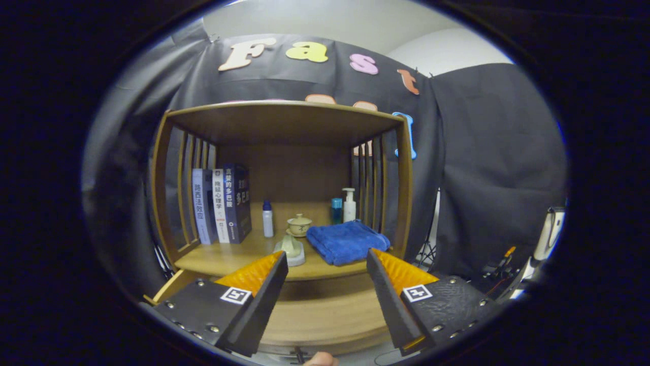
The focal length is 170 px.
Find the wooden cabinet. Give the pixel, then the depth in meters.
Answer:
[284, 109], 0.294 meters

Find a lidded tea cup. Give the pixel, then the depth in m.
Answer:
(299, 224), 0.496 m

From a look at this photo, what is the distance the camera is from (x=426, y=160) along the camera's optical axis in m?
0.813

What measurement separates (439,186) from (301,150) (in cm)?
87.4

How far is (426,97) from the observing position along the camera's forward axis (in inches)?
33.52

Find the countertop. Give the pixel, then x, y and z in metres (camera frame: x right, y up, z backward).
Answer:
(223, 259), at (-0.256, -0.196, -0.312)

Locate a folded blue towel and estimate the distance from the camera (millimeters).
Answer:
(345, 241), 361 millimeters

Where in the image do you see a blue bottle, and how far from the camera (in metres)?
(336, 210), 0.576 metres

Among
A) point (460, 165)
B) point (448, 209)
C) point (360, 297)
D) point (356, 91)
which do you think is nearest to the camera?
point (360, 297)

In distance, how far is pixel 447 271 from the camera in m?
0.865

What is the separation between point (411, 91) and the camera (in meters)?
0.805

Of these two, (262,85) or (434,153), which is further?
(434,153)

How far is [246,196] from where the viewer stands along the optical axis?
528mm

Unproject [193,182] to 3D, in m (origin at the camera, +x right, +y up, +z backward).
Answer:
(-0.379, 0.021, -0.351)

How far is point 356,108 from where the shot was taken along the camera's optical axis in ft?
1.002

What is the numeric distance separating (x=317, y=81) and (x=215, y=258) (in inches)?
33.64

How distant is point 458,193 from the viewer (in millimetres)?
802

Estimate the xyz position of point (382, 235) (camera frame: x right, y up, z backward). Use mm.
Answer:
(135, -132, -391)

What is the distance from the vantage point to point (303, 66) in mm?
579

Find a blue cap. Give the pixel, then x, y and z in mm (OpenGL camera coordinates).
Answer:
[267, 205], at (-196, -60, -507)

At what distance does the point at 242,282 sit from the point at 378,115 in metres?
0.385

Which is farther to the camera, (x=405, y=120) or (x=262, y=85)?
(x=262, y=85)

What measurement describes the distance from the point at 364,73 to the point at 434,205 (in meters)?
0.996
